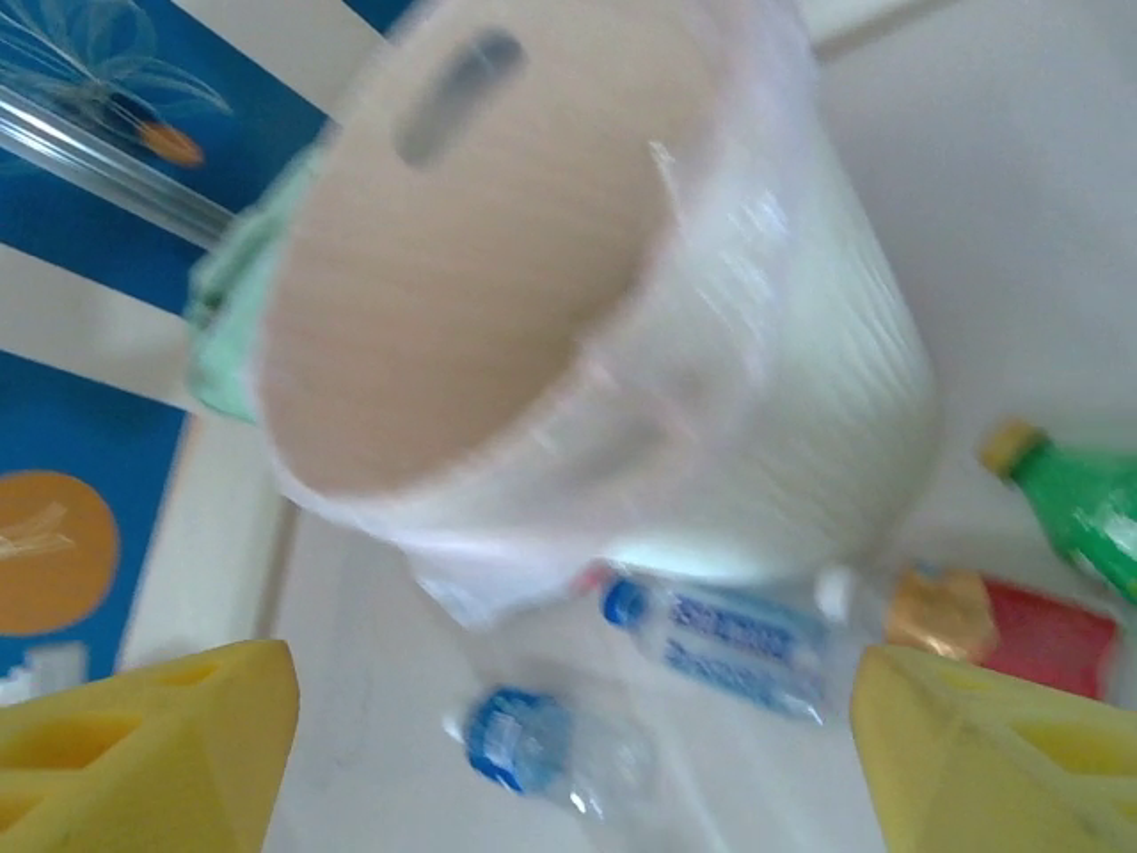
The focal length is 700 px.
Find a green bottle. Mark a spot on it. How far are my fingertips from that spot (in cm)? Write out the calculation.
Where the fingertips would meet: at (575, 676), depth ≈ 9.4 cm
Green bottle: at (1084, 507), depth ≈ 30.5 cm
Ahead = object depth − fingertip depth = 30.5 − 9.4 = 21.1 cm
Right of the fingertips ≈ 22.8 cm
Down from the fingertips ≈ 0.2 cm
Straight-line distance = √(ahead² + right² + down²) = √(21.1² + 22.8² + 0.2²) = 31.1 cm
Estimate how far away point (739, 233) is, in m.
0.179
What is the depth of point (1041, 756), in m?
0.064
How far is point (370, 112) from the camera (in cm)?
35.8
